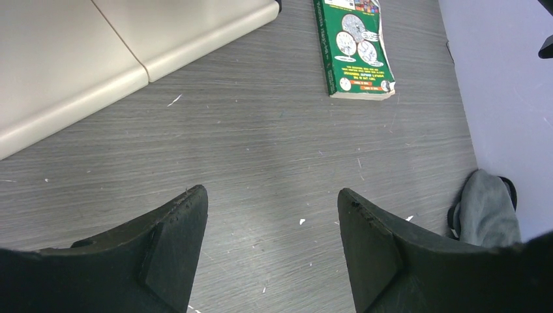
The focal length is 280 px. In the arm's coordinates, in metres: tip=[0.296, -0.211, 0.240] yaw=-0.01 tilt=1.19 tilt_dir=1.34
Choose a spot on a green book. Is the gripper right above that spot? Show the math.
Green book: pixel (360, 76)
Going straight down, the gripper lands at: (185, 214)
Offset right in the picture ≈ 0.267 m
Offset up in the picture ≈ 0.241 m
Picture right, in the arm's axes = (cos(yaw), sin(yaw)) = (cos(-0.01), sin(-0.01)) = (1.000, -0.010)
Picture up, in the arm's axes = (-sin(yaw), cos(yaw)) = (0.010, 1.000)
Move = offset right × picture right + offset up × picture up = 0.267 × (1.000, -0.010) + 0.241 × (0.010, 1.000) = (0.269, 0.238) m
New position = tip + move = (0.296, -0.211) + (0.269, 0.238) = (0.565, 0.027) m
Distance to move = √(0.269² + 0.238²) = 0.359 m
Lined up (within 0.02 m)? 0.359 ≥ 0.02, so no
